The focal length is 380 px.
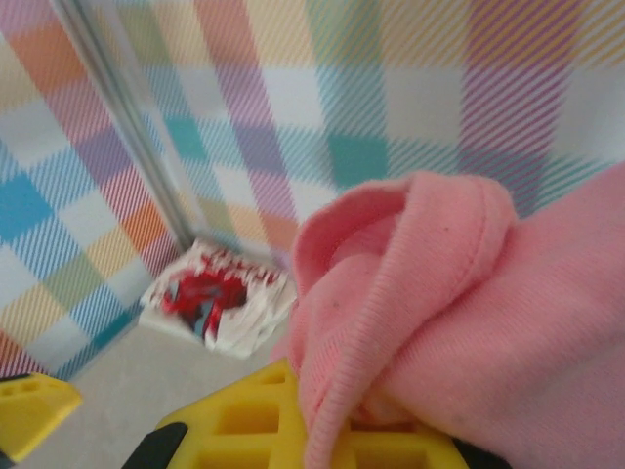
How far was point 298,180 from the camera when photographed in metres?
0.60

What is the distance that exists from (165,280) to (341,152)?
47.0cm

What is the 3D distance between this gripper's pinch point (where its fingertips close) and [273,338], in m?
0.62

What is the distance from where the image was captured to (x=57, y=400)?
257mm

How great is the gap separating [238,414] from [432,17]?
15.87 inches

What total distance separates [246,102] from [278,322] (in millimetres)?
388

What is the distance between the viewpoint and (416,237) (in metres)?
0.06

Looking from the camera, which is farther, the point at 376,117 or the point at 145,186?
the point at 145,186

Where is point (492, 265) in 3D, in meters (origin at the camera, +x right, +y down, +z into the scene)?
(0.032, 0.005, 0.065)

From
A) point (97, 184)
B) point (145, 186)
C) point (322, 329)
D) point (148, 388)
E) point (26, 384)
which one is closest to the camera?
point (322, 329)

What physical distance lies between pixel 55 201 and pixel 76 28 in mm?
288

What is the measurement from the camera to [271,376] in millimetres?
81

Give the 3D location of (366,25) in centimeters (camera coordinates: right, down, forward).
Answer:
(6.2, -22.2, 40.2)

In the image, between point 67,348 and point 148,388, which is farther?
point 67,348

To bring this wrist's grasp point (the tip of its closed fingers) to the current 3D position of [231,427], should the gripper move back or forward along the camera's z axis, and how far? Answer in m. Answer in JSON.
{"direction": "back", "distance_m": 0.023}

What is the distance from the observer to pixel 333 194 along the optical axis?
1.913 feet

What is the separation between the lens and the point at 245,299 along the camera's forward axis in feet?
2.39

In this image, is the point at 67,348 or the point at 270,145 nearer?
the point at 270,145

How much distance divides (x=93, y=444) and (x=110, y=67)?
24.55 inches

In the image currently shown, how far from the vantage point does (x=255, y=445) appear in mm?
58

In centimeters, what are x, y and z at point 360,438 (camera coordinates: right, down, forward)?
(0.8, 3.1, 5.9)

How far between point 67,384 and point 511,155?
0.45m

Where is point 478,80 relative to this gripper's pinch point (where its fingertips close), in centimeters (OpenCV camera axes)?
(16.7, -18.9, 28.4)

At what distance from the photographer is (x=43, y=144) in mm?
627

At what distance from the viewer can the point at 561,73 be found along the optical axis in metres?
0.34

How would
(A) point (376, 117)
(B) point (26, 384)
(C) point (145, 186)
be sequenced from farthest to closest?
(C) point (145, 186)
(A) point (376, 117)
(B) point (26, 384)

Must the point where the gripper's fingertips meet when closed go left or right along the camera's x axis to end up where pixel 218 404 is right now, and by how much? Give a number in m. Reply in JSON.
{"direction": "left", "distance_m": 0.018}
